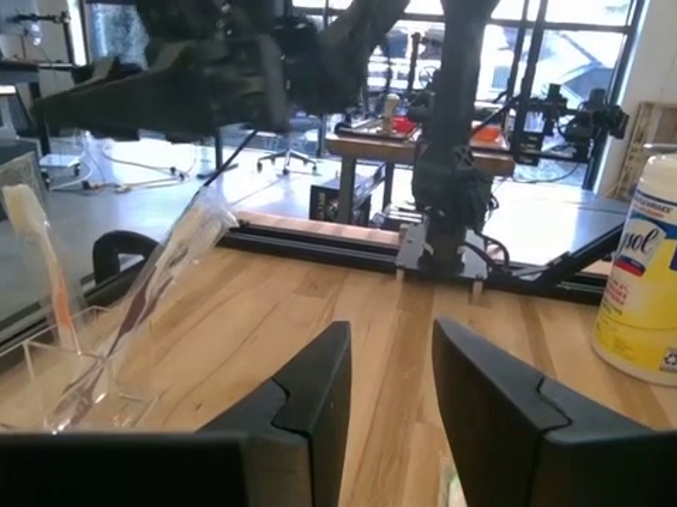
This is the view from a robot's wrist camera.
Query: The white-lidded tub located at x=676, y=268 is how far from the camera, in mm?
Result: ~394 millimetres.
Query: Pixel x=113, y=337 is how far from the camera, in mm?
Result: ~334 millimetres.
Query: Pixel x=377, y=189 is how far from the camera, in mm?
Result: ~2969 millimetres.
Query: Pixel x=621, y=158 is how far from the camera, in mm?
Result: ~3788 millimetres.
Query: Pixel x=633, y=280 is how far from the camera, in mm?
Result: ~426 millimetres.
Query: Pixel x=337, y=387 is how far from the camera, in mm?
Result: ~78 millimetres.
